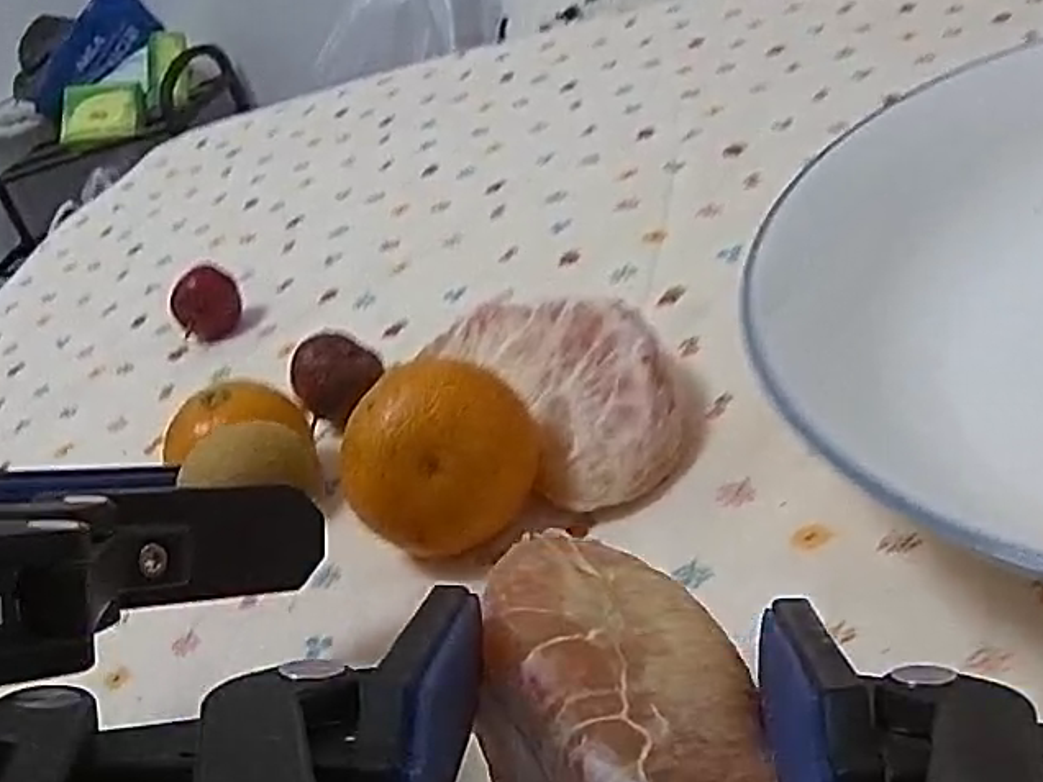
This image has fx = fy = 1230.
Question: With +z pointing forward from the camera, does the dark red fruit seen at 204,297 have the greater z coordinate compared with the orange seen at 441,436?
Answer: yes

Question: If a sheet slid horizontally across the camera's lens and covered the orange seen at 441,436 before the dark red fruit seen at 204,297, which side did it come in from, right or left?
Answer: right

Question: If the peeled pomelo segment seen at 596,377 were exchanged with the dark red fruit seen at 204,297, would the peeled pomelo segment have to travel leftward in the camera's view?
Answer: yes

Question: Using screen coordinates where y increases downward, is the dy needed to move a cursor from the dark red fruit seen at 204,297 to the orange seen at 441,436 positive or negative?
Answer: positive

